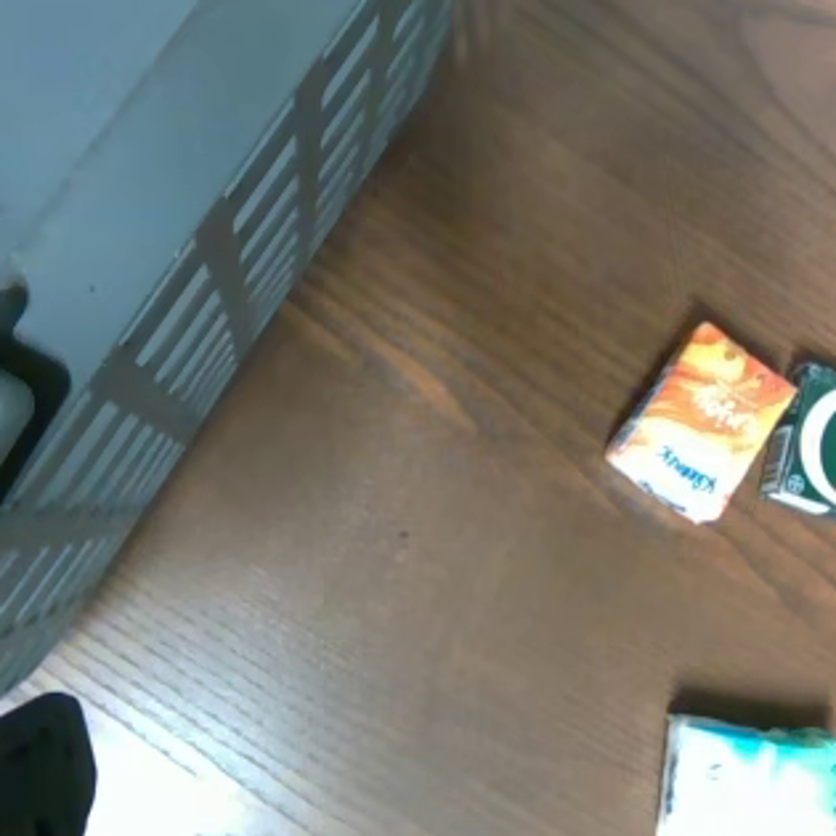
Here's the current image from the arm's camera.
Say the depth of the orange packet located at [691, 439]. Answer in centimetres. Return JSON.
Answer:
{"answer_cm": 36.9}
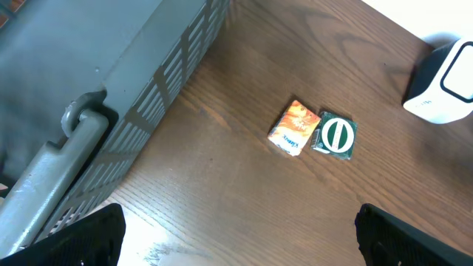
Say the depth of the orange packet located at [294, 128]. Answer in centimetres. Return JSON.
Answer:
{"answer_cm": 37.1}
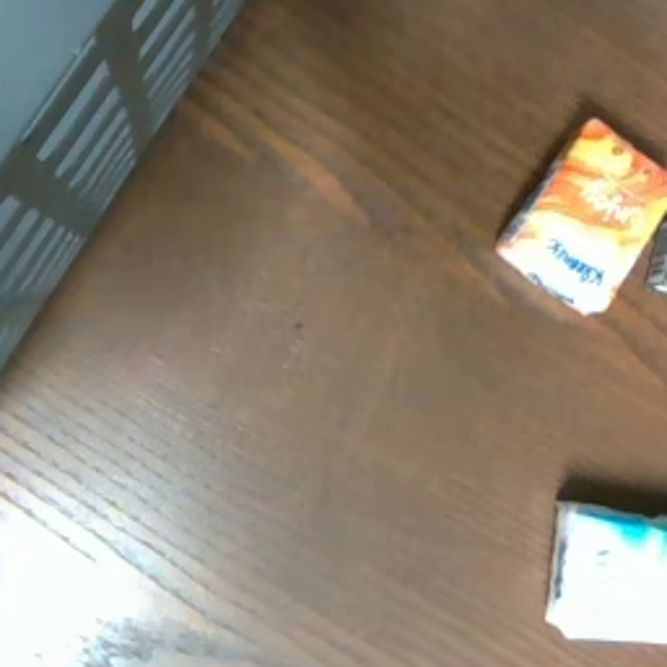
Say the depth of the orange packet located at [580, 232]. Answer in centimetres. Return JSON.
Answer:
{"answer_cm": 36.9}
